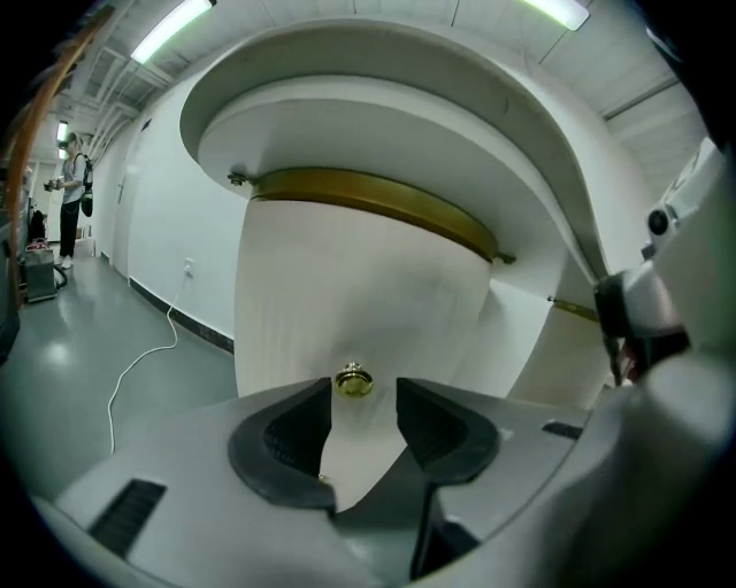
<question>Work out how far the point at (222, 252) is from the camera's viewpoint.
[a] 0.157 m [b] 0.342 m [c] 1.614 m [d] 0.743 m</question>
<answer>[d]</answer>
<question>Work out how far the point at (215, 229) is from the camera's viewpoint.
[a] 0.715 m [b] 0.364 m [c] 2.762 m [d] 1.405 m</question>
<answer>[a]</answer>
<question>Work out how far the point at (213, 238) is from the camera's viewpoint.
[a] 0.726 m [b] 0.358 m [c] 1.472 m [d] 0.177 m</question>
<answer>[a]</answer>
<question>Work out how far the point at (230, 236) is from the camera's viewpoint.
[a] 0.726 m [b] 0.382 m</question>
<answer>[a]</answer>
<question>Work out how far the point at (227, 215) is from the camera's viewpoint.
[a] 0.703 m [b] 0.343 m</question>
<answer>[a]</answer>
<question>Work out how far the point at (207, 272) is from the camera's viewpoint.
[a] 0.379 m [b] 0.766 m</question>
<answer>[b]</answer>
